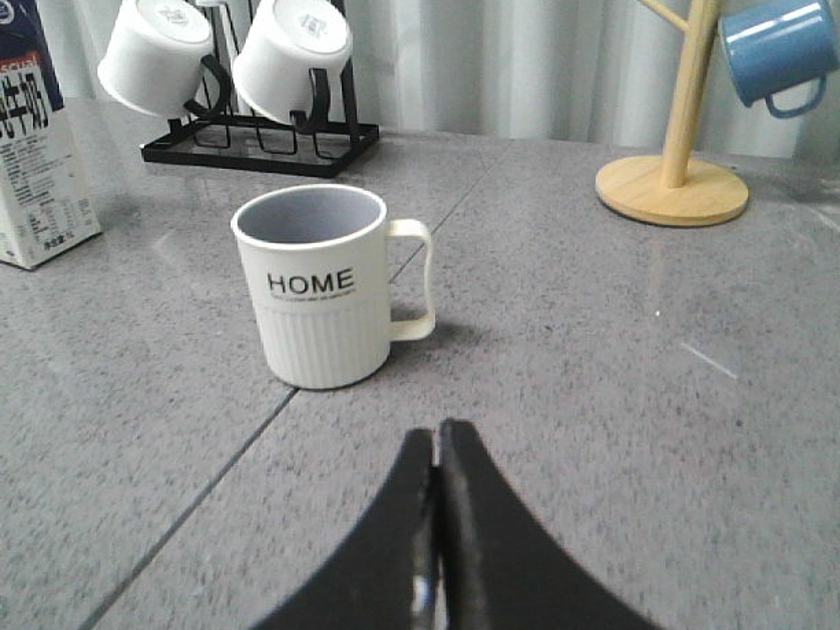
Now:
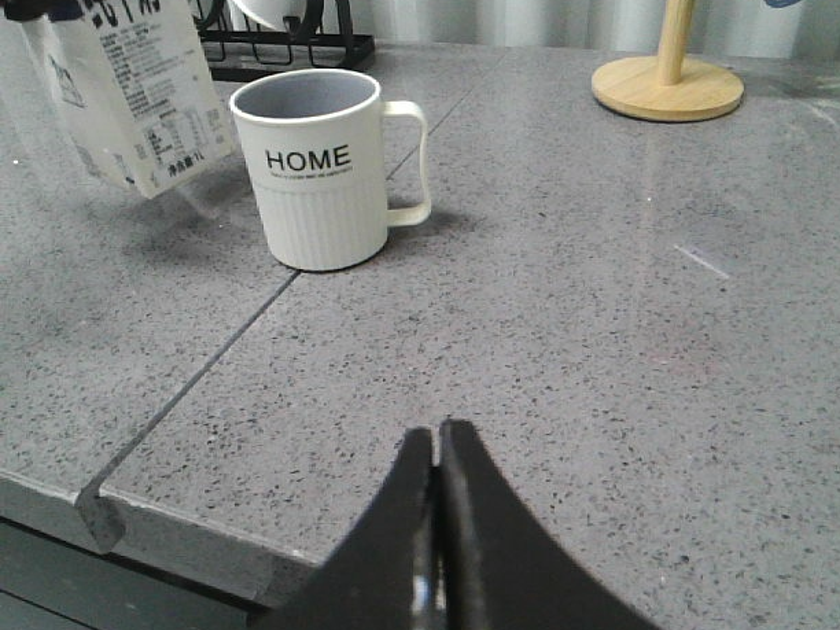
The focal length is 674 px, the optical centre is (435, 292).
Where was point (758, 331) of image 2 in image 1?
[777, 474]
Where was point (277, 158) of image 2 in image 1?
[279, 281]
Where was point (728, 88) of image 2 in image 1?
[733, 193]
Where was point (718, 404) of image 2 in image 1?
[739, 564]
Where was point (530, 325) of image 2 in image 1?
[538, 460]
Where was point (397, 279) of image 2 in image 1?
[399, 400]
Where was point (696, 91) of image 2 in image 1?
[701, 195]
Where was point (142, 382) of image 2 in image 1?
[128, 518]
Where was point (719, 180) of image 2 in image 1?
[729, 294]
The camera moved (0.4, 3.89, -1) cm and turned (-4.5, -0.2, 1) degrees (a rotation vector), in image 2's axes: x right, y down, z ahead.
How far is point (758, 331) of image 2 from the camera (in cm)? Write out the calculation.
In image 1: (777, 474)
Lens distortion: small
Without the rotation = (777, 474) rotated by (4.5, 0.2, -1) degrees = (777, 413)
Disparity in y = 413 - 331 = 82 px
Pixels from centre = 413 - 292 = 121 px
Depth = (focal length · move down - pixels from centre · move ahead) / disparity = (674 · 3.89 - 121 · (-1)) / 82 = (2621.86 - (-121)) / 82 = 2742.86 / 82 = 33.4 cm
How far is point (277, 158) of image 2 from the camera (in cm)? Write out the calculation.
In image 1: (279, 281)
Lens distortion: small
Without the rotation = (279, 281) rotated by (4.5, 0.2, -1) degrees = (280, 231)
Disparity in y = 231 - 158 = 73 px
Pixels from centre = 231 - 292 = -61 px
Depth = (focal length · move down - pixels from centre · move ahead) / disparity = (674 · 3.89 - (-61) · (-1)) / 73 = (2621.86 - 61) / 73 = 2560.86 / 73 = 35.1 cm
